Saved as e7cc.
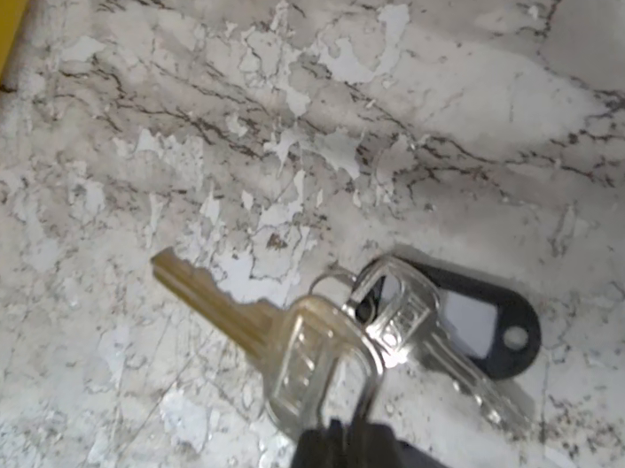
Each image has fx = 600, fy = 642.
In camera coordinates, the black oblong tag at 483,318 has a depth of 15.7 cm.
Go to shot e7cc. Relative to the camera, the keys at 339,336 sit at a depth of 11.1 cm.
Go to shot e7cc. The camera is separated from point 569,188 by 15.1 cm.
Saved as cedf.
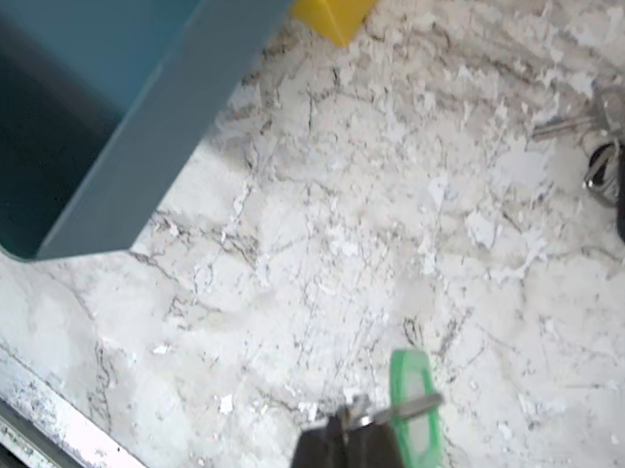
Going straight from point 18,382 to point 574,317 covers 28.9 cm.
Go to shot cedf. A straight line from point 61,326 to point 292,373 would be 12.7 cm long.
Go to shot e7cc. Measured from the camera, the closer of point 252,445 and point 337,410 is point 337,410.
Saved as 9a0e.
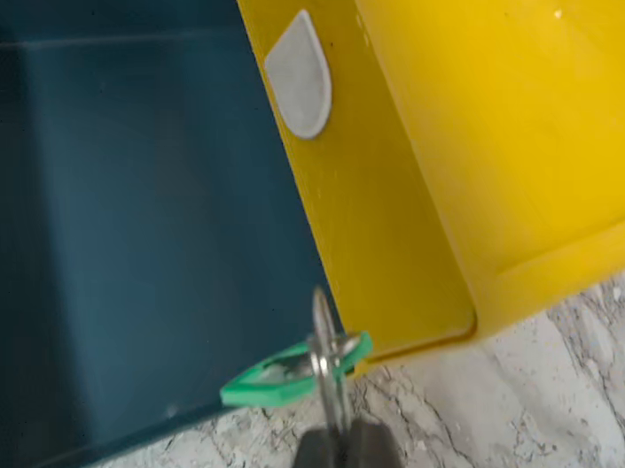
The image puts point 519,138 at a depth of 19.8 cm.
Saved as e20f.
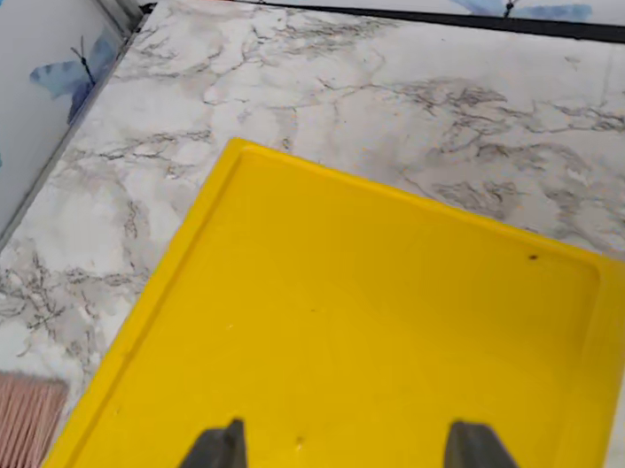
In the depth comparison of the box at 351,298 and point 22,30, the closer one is the box at 351,298.
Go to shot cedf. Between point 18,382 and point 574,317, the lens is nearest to point 574,317.
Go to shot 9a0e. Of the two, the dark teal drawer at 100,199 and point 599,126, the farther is the dark teal drawer at 100,199.
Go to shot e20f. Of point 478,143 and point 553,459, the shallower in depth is point 553,459.
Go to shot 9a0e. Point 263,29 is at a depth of 23.6 cm.
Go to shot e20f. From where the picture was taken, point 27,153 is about 67.6 cm away.
